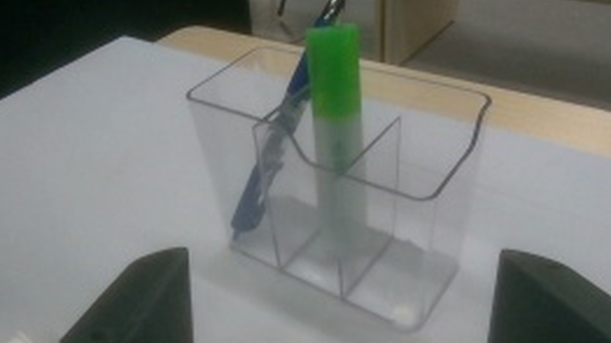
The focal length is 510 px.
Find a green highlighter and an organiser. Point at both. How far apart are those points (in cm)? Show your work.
Green highlighter: at (332, 43), depth: about 22.5 cm
Organiser: at (355, 229), depth: about 22.5 cm
Difference across the image: about 8.4 cm
Depth difference = 22.5 - 22.5 = 0.0 cm
Total distance = sqrt(difference across the image^2 + depth difference^2) = sqrt(8.4^2 + 0.0^2) = 8.4 cm
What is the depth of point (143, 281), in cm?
8.6
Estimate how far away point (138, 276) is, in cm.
8.8
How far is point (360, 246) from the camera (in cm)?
23.2
